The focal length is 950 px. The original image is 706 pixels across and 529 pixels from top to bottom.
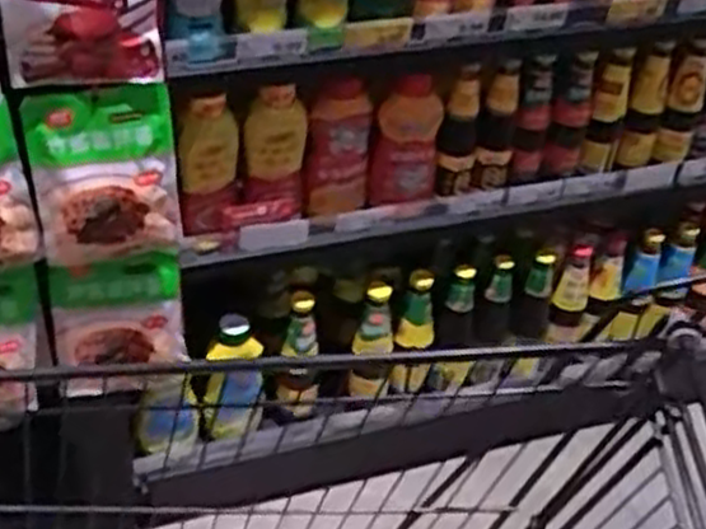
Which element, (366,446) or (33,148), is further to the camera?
(366,446)

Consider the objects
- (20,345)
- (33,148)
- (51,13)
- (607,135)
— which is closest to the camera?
(51,13)

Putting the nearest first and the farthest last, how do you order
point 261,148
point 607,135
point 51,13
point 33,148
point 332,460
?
point 51,13 → point 33,148 → point 261,148 → point 607,135 → point 332,460

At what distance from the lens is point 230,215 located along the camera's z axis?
1.321m

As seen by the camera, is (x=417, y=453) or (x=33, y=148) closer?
(x=33, y=148)

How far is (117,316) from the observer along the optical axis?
1.176m

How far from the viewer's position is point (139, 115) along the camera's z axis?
102.3cm

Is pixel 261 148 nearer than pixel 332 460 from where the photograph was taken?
Yes

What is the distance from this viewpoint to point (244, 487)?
1595 millimetres

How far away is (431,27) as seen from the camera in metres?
1.242

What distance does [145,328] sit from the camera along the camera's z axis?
1.192 meters

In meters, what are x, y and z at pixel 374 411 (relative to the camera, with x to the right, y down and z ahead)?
(0.037, 0.263, 1.731)

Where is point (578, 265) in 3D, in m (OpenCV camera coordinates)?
(0.376, 0.000, 1.631)

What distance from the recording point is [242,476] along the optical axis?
1.589 m

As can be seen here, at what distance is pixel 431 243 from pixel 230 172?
0.372m

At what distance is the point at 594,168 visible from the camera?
152.6 centimetres

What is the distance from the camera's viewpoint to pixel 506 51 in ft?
4.423

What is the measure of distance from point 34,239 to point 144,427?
52.7cm

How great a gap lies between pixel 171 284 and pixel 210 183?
220 millimetres

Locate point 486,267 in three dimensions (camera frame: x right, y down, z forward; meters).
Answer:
(0.220, 0.004, 1.603)

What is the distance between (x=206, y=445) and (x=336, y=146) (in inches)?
21.29

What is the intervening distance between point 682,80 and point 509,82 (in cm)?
29.5

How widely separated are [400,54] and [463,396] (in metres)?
0.719
